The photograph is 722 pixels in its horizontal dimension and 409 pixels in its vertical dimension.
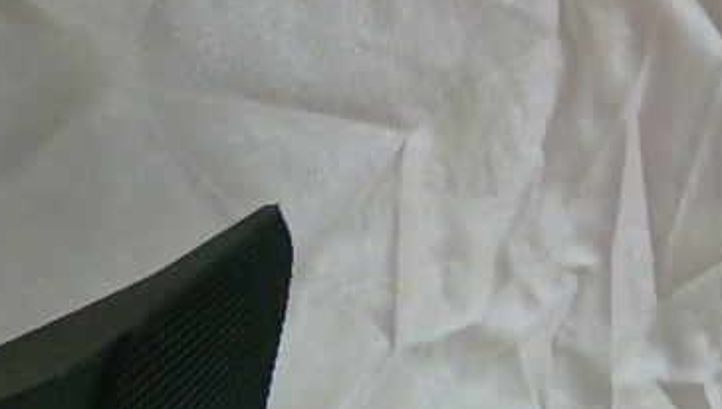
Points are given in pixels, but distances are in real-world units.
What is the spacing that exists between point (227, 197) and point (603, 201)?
0.430 feet

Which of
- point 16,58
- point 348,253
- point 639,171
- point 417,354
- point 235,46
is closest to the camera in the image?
point 16,58

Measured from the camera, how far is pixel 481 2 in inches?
9.14

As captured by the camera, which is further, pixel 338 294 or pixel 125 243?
pixel 338 294

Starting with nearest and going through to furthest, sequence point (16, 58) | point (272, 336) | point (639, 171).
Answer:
point (272, 336) → point (16, 58) → point (639, 171)

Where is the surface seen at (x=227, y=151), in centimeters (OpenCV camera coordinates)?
(-2.9, -1.2, 20.3)

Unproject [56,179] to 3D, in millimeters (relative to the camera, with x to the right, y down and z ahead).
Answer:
(-60, -6, 185)

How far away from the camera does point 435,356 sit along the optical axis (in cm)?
25.0

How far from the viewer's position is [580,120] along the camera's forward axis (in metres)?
0.26

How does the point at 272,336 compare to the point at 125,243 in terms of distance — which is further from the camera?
the point at 125,243

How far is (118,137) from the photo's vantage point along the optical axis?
0.621 feet

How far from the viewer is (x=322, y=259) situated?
0.731 feet

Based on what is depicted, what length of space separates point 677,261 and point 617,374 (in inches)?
1.85

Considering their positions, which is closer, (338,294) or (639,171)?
(338,294)

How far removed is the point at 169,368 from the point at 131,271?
97 millimetres

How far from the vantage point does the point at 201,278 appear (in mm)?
115

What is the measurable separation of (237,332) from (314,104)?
0.312 feet

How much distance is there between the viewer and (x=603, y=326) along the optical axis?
289mm

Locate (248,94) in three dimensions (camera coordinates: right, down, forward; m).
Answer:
(-0.025, -0.026, 0.202)

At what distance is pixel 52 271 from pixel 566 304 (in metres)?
0.16

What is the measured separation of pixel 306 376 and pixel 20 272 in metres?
0.07

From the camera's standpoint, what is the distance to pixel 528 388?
10.81 inches

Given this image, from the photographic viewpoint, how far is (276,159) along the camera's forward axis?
0.21 m
